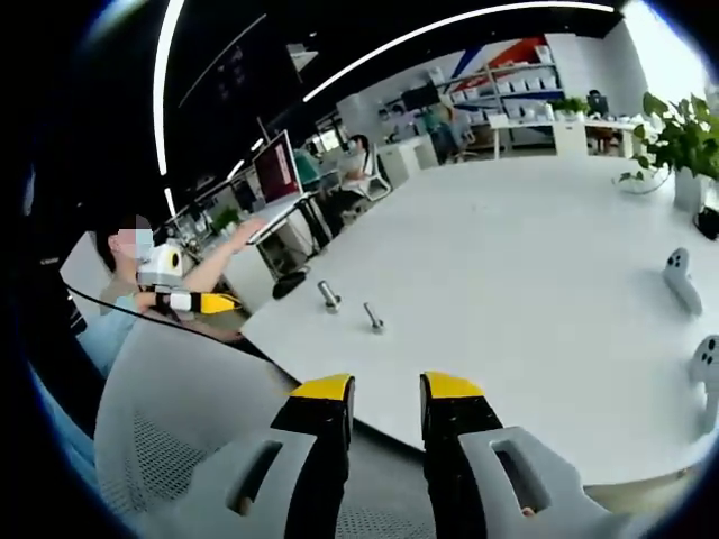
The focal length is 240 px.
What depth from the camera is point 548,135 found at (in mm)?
3024

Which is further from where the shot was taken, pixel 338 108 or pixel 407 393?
pixel 338 108

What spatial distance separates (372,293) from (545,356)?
1.106ft

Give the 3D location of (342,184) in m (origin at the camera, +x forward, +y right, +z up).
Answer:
(2.481, -0.379, 0.949)

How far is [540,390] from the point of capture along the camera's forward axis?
0.643 ft

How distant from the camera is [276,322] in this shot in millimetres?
522

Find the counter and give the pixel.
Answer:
(539, 270)

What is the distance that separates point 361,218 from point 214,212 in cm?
462.1

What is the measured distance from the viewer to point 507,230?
1.550 ft

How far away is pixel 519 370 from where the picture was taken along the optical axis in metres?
0.230

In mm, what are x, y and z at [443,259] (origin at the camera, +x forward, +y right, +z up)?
(480, 138, 23)

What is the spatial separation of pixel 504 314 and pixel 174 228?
18.070ft

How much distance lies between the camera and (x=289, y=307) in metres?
0.561

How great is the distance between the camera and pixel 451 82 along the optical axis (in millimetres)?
3877

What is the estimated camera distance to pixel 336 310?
1.560 feet

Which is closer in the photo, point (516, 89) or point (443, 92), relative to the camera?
point (516, 89)

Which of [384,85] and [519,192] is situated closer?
[519,192]

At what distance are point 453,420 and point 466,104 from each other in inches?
228.63
